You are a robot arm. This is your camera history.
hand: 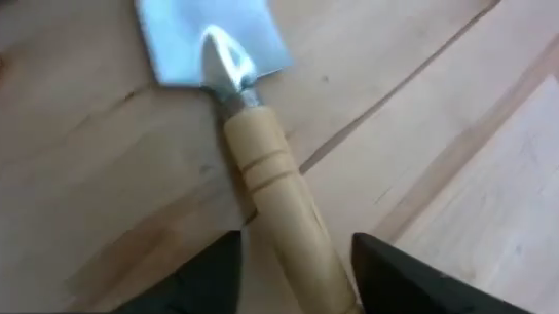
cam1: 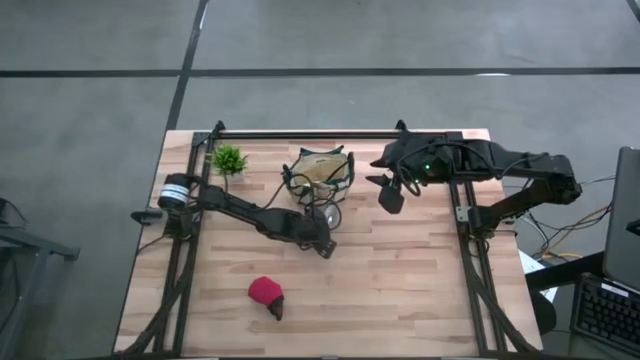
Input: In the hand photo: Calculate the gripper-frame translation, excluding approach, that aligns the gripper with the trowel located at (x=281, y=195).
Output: Left by 0.6 centimetres, up by 1.8 centimetres
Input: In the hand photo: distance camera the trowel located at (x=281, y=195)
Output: About 10.2 centimetres
